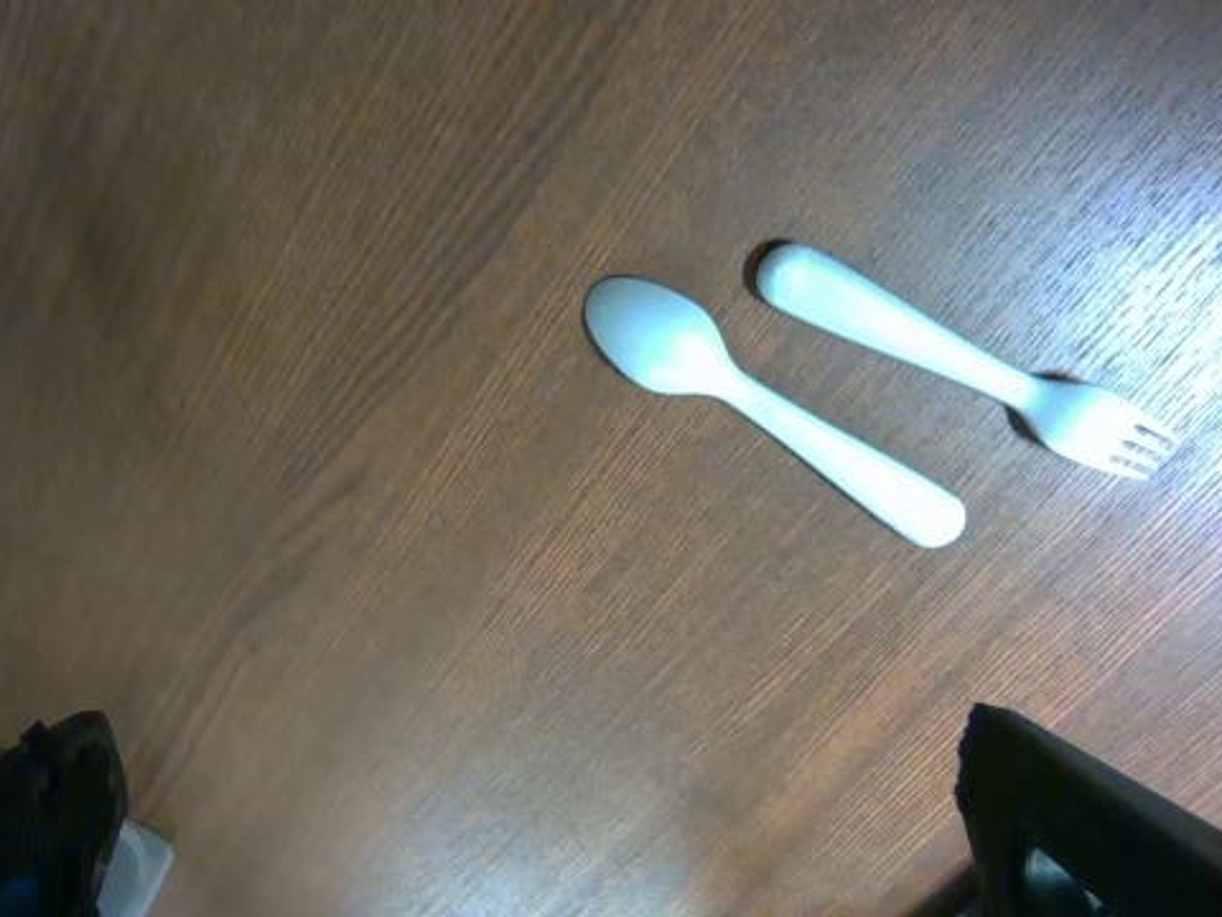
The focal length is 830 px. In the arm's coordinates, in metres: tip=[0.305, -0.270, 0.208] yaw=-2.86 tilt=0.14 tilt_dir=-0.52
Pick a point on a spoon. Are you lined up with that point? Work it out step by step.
Spoon: at (655, 332)
Spot straight below the gripper: (581, 360)
Offset right in the picture ≈ 0.024 m
Offset up in the picture ≈ 0.013 m
Picture right, in the arm's axes = (cos(yaw), sin(yaw)) = (cos(-2.86), sin(-2.86)) = (-0.961, -0.278)
Picture up, in the arm's axes = (-sin(yaw), cos(yaw)) = (0.278, -0.961)
Move = offset right · picture right + offset up · picture up = 0.024 · (-0.961, -0.278) + 0.013 · (0.278, -0.961) = (-0.019, -0.019) m
Goal = tip + move = (0.305, -0.270) + (-0.019, -0.019) = (0.286, -0.289) m
Distance to move = √((-0.019)² + (-0.019)²) = 0.027 m
Lined up (within 0.02 m)? 0.027 ≥ 0.02, so no
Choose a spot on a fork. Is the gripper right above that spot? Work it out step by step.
Fork: at (1090, 424)
Spot straight below the gripper: (581, 360)
Offset right in the picture ≈ 0.172 m
Offset up in the picture ≈ -0.016 m
Picture right, in the arm's axes = (cos(yaw), sin(yaw)) = (cos(-2.86), sin(-2.86)) = (-0.961, -0.278)
Picture up, in the arm's axes = (-sin(yaw), cos(yaw)) = (0.278, -0.961)
Move = offset right · picture right + offset up · picture up = 0.172 · (-0.961, -0.278) + (-0.016) · (0.278, -0.961) = (-0.170, -0.032) m
Goal = tip + move = (0.305, -0.270) + (-0.170, -0.032) = (0.135, -0.302) m
Distance to move = √((-0.170)² + (-0.032)²) = 0.173 m
Lined up (within 0.02 m)? 0.173 ≥ 0.02, so no
